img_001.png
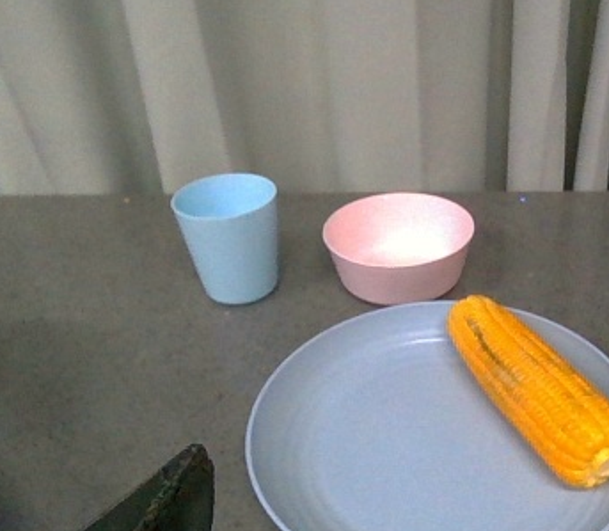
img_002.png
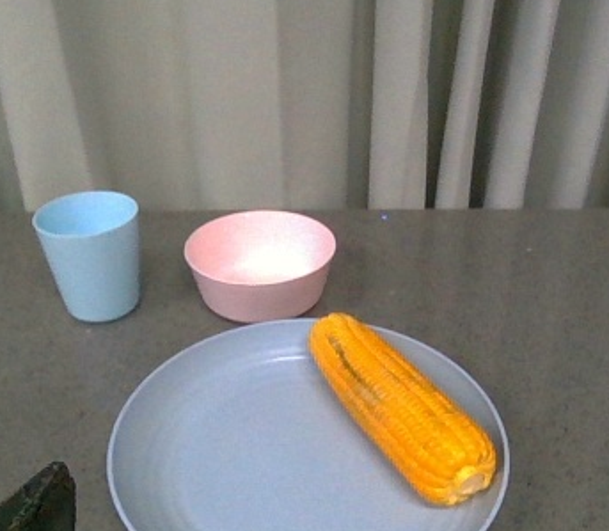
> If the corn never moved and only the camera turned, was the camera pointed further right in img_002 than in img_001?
yes
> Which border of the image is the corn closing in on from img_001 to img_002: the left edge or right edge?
left edge
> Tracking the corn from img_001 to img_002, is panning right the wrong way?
yes
